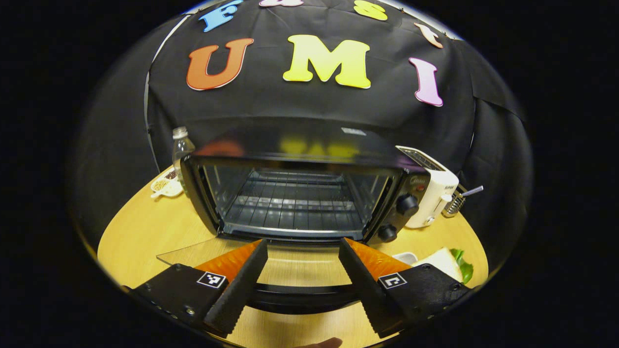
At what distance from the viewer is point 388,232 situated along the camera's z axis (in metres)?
0.217

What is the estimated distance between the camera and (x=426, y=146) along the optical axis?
61.8cm

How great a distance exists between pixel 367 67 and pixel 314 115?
0.343 meters

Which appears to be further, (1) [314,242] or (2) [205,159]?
(1) [314,242]

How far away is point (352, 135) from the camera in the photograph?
0.288 metres

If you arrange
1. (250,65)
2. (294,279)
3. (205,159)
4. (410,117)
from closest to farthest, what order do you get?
(205,159) < (294,279) < (250,65) < (410,117)

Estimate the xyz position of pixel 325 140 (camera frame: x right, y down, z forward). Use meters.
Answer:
(0.025, -0.058, 0.238)

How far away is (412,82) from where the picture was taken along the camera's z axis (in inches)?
18.82

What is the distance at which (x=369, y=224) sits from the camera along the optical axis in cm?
22.8

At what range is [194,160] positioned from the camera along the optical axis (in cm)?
15.9

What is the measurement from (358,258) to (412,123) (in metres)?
0.718

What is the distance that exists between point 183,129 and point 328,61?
587mm

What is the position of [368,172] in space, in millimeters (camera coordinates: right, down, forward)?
(68, -2, 173)

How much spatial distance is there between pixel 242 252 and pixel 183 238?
256 millimetres

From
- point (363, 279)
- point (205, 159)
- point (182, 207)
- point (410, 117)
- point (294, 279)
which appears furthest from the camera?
point (410, 117)

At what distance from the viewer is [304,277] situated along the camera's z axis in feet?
0.678

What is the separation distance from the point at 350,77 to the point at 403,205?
1.911 ft

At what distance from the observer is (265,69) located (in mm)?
476

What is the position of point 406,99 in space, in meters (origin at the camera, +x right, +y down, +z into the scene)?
(0.427, -0.376, 0.517)

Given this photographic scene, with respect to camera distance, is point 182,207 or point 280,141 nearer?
point 280,141

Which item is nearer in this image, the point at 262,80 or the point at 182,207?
the point at 182,207

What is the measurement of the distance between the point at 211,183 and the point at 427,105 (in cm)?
86.3

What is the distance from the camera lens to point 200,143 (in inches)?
22.77
